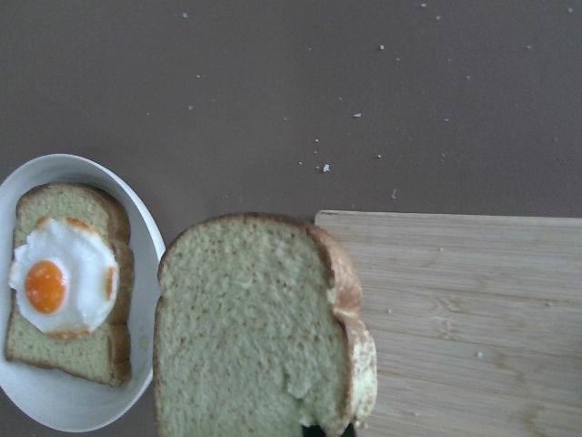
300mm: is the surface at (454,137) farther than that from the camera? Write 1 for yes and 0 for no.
0
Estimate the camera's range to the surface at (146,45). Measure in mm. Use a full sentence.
The surface at (146,45) is at a depth of 312mm.
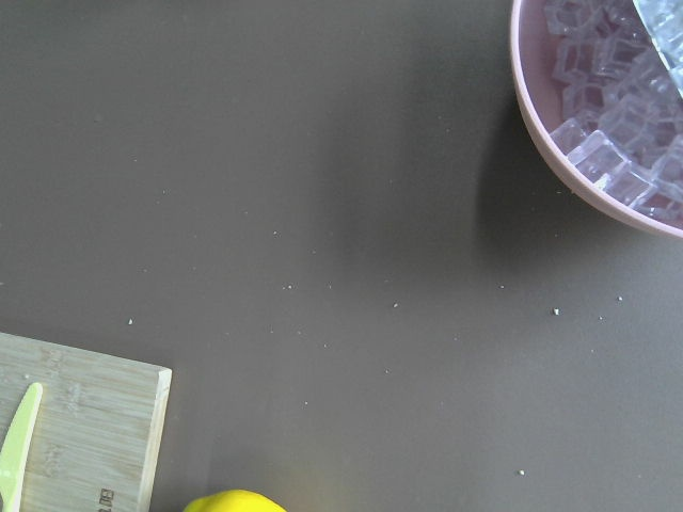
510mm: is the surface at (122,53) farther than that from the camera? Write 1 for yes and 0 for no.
0
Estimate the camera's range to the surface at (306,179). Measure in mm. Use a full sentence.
The surface at (306,179) is at a depth of 344mm.
